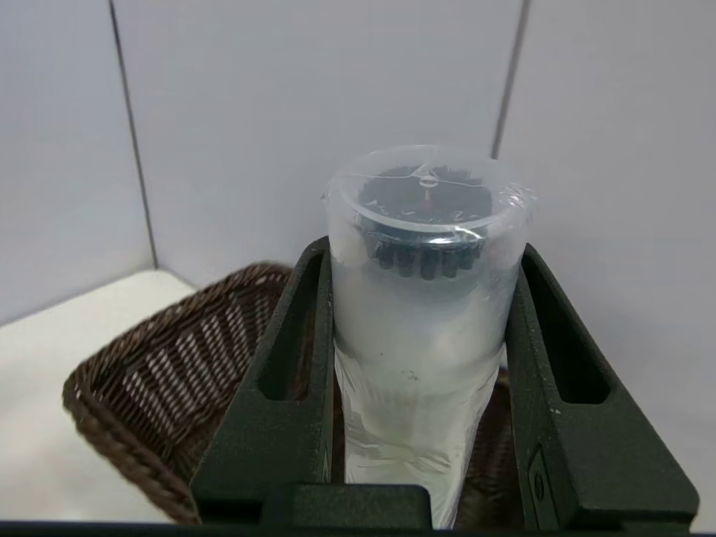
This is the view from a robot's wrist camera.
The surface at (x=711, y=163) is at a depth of 22.9 cm.
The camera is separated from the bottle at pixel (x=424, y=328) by 10.4 cm.
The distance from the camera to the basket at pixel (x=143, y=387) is 35.2 cm.
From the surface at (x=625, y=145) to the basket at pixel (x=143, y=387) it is 34.6 cm.
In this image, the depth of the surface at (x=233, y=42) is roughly 40.5 cm.
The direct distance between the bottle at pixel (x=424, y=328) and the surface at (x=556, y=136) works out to 21.2 cm.
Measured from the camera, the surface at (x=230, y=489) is 7.0 cm away.
